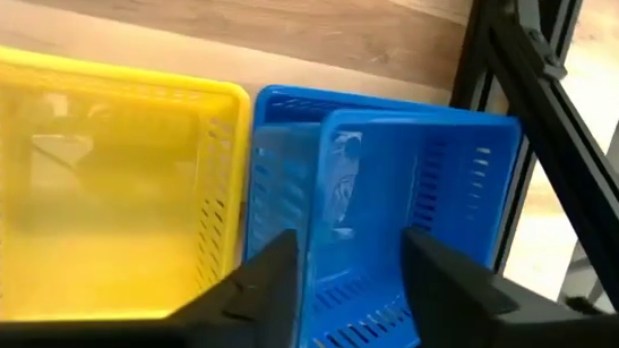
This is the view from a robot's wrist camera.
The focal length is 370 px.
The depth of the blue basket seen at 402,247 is 0.101 m.
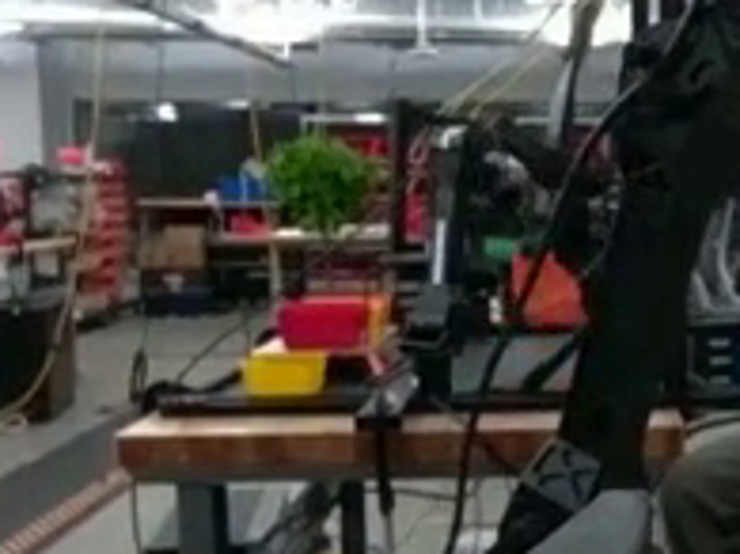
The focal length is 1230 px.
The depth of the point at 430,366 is 1.800 m.
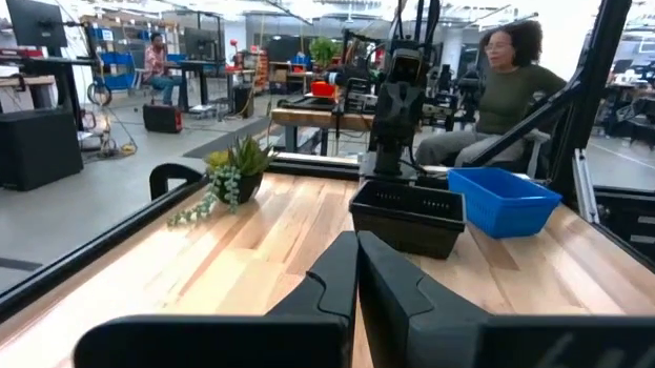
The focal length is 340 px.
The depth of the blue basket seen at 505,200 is 0.495 m.
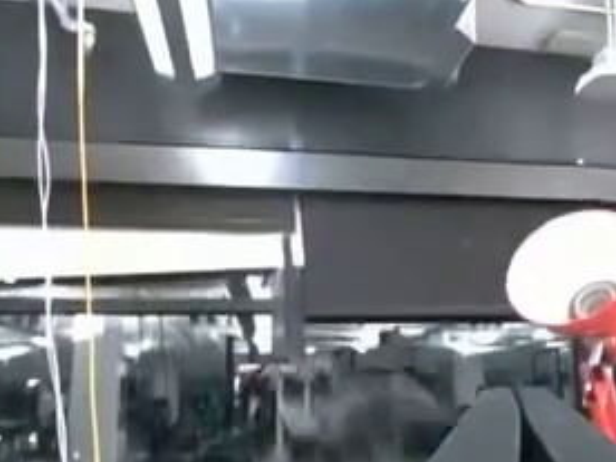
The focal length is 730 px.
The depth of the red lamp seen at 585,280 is 0.580 m.
